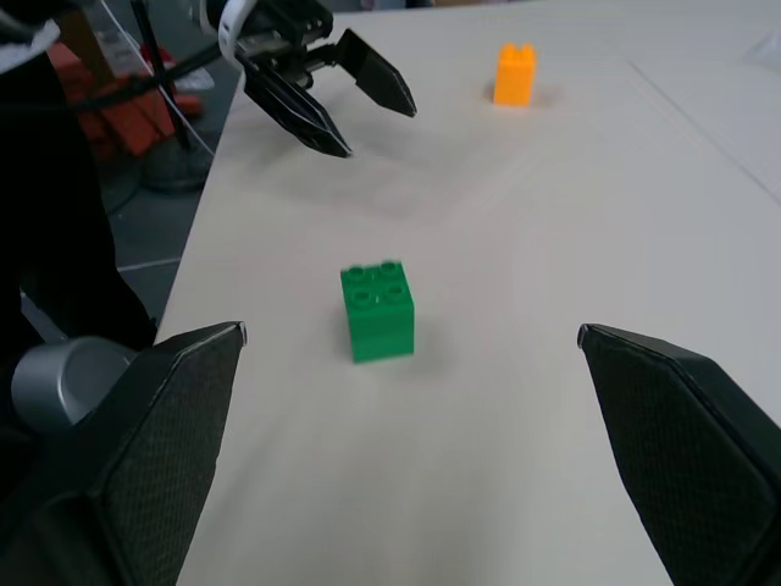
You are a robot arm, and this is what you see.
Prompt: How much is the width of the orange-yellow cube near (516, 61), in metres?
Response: 0.033 m

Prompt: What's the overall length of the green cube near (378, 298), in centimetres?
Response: 4.4 cm

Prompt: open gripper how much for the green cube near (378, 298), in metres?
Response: 0.030 m

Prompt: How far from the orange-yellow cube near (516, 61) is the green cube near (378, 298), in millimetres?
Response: 300 mm

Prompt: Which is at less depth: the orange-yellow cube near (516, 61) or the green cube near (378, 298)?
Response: The green cube

